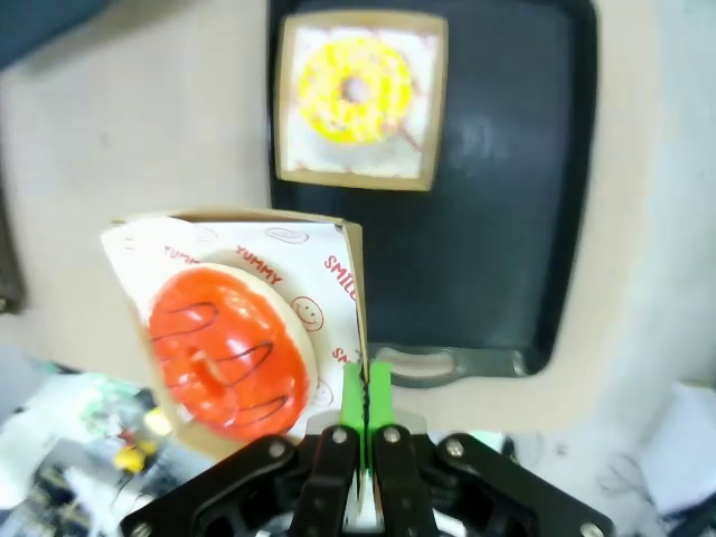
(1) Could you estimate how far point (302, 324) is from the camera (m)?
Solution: About 0.152 metres.
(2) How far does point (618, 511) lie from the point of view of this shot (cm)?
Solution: Around 168.5 centimetres.
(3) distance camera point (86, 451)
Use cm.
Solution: The camera is 91.5 centimetres from point (86, 451).
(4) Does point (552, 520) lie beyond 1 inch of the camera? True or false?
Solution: True.
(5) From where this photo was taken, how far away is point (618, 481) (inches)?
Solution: Point (618, 481) sits about 62.8 inches away.
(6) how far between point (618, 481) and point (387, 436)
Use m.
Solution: I get 2.213 metres.
